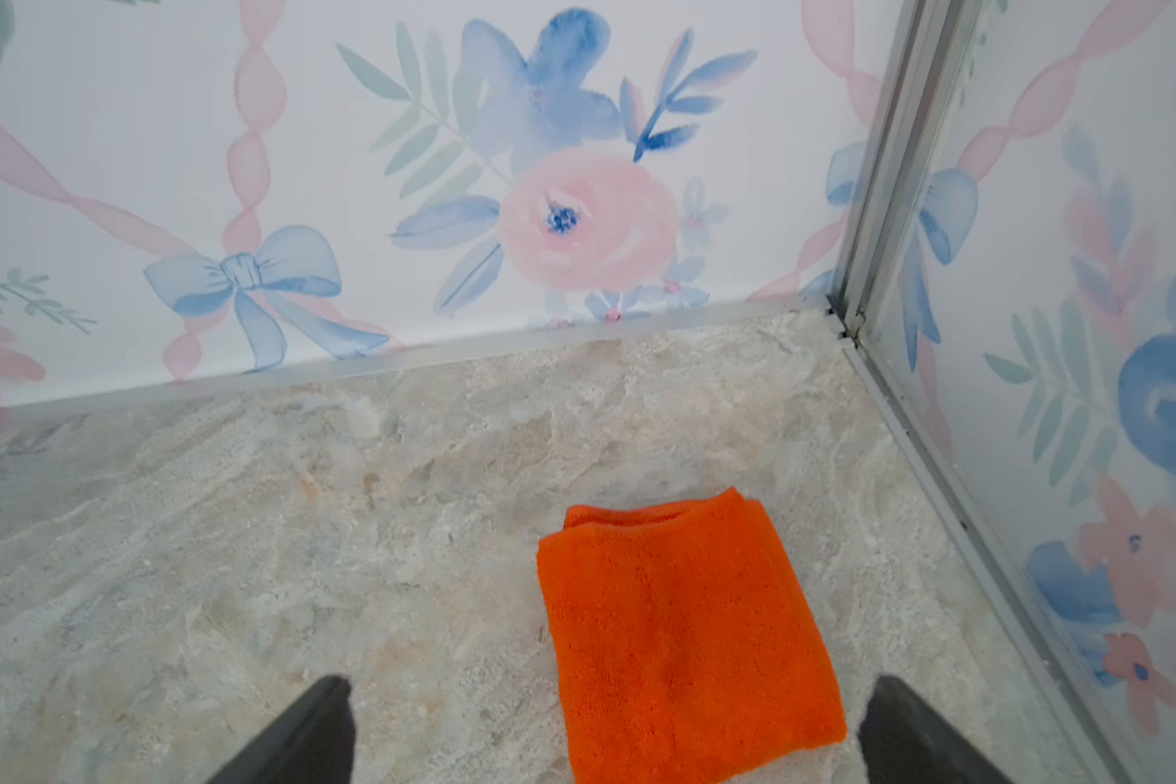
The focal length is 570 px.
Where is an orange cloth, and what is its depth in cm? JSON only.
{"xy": [698, 689], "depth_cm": 29.3}
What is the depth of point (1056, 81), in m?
0.303
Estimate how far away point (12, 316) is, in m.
0.450
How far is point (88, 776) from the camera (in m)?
0.302
